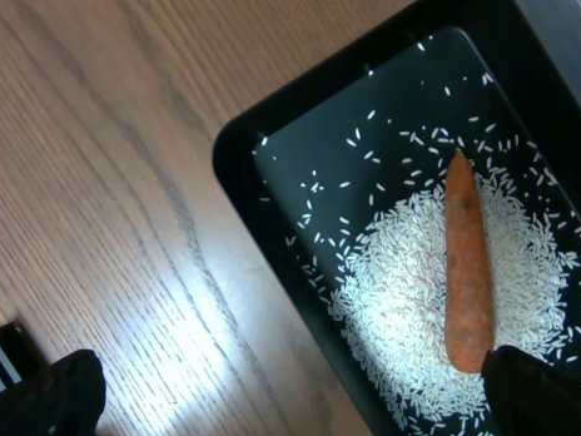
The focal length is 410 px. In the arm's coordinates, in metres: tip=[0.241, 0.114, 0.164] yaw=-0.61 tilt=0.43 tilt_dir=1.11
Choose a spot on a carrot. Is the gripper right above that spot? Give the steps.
Carrot: at (470, 302)
Where the gripper would land: (306, 270)
Error right in the picture ≈ 0.095 m
Error up in the picture ≈ -0.013 m
Picture right, in the arm's axes = (cos(yaw), sin(yaw)) = (cos(-0.61), sin(-0.61)) = (0.820, -0.573)
Picture up, in the arm's axes = (-sin(yaw), cos(yaw)) = (0.573, 0.820)
Move = error right × picture right + error up × picture up = 0.095 × (0.820, -0.573) + (-0.013) × (0.573, 0.820) = (0.070, -0.065) m
New position = tip + move = (0.241, 0.114) + (0.070, -0.065) = (0.311, 0.049) m
Length of the move = √(0.070² + (-0.065)²) = 0.096 m
Lined up (within 0.02 m)? 0.096 ≥ 0.02, so no
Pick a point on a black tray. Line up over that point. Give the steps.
Black tray: at (490, 20)
Where the gripper would land: (306, 270)
Error right in the picture ≈ 0.105 m
Error up in the picture ≈ 0.149 m
Picture right, in the arm's axes = (cos(yaw), sin(yaw)) = (cos(-0.61), sin(-0.61)) = (0.820, -0.573)
Picture up, in the arm's axes = (-sin(yaw), cos(yaw)) = (0.573, 0.820)
Move = error right × picture right + error up × picture up = 0.105 × (0.820, -0.573) + 0.149 × (0.573, 0.820) = (0.171, 0.062) m
New position = tip + move = (0.241, 0.114) + (0.171, 0.062) = (0.412, 0.176) m
Length of the move = √(0.171² + 0.062²) = 0.182 m
Lined up to begin with (within 0.02 m)? 0.182 ≥ 0.02, so no
